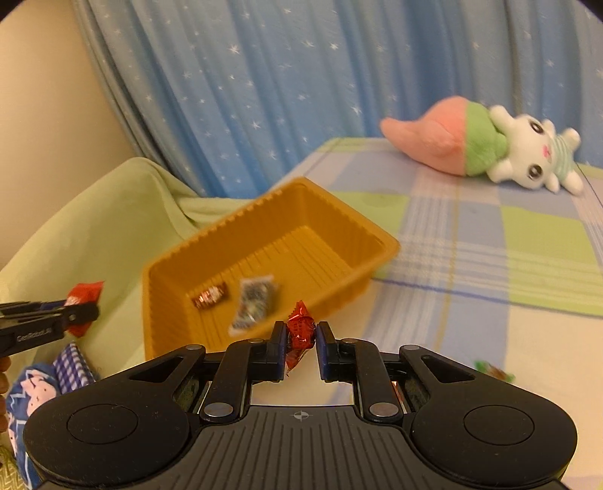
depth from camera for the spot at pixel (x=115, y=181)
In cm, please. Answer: 97.4 cm
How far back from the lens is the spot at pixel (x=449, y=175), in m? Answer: 0.427 m
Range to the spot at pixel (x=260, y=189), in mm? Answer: 1117 mm
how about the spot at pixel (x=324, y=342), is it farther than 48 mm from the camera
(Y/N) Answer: Y
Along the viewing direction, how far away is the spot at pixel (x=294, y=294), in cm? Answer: 33.6 cm
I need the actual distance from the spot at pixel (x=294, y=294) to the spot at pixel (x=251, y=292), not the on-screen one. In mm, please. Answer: 51 mm
